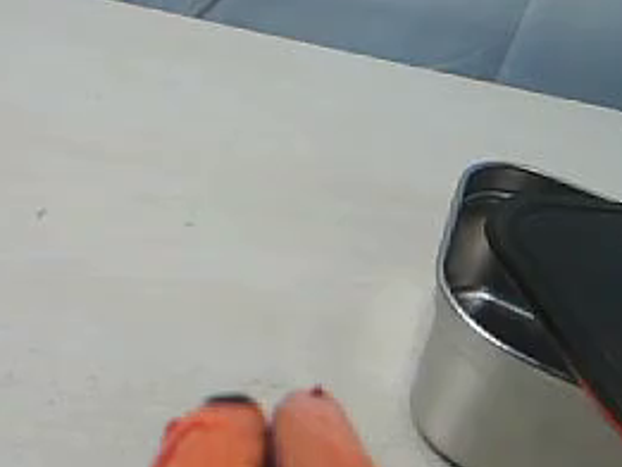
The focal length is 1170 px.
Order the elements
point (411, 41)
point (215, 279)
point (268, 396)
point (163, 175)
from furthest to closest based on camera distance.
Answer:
point (411, 41) > point (163, 175) > point (215, 279) > point (268, 396)

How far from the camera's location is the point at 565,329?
1.242ft

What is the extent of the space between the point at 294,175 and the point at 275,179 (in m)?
0.015

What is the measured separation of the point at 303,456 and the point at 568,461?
327mm

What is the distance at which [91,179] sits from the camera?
1.717 feet

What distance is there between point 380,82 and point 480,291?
30.4cm

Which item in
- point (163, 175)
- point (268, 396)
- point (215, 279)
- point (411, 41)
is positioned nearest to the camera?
point (268, 396)

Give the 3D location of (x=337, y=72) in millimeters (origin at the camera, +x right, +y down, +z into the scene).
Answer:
(16, -99, 718)

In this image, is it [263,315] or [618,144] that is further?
[618,144]

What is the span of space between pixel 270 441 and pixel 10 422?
29.8 cm

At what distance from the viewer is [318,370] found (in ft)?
1.507

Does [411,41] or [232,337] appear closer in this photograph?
[232,337]

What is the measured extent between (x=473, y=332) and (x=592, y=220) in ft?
0.275

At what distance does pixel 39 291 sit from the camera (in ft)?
1.463

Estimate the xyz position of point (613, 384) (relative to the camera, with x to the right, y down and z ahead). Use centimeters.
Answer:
(9.0, 4.5, 35.8)

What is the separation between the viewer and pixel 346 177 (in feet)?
1.984

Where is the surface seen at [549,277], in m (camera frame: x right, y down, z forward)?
(0.079, 0.015, 0.398)

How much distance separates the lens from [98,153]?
1.789ft

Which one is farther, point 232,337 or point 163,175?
point 163,175

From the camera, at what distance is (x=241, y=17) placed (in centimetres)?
82.1

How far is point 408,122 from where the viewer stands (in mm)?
687

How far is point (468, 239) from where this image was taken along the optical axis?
45.4 centimetres

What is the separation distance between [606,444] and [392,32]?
495 millimetres
